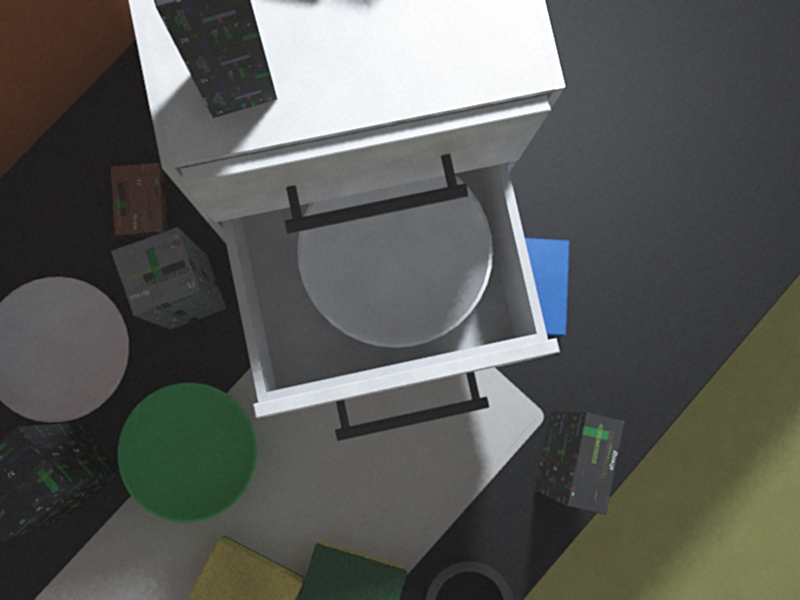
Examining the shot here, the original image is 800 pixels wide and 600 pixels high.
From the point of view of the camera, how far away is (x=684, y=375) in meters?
1.158

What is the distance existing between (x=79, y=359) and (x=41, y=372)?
45 millimetres

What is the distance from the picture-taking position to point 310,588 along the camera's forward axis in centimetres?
108.6

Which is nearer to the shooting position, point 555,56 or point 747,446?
point 555,56

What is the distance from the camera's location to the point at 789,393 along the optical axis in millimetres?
1976

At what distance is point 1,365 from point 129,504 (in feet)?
0.696

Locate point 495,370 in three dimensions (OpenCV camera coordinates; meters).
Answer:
(0.111, 0.082, 1.148)

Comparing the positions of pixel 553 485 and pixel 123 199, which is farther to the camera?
pixel 123 199

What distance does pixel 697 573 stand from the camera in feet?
6.340

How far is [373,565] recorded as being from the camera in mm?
1091

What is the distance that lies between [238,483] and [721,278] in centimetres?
61.0

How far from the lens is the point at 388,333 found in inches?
37.28

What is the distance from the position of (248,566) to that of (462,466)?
0.263 meters

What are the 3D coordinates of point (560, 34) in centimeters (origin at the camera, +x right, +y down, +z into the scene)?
(19.4, -32.1, 119.4)

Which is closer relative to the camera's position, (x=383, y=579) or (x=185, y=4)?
(x=185, y=4)

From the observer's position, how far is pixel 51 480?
91.4 cm

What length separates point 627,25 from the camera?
119.9 cm

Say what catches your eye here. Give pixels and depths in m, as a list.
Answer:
- bowl [60,349]: 1.128 m
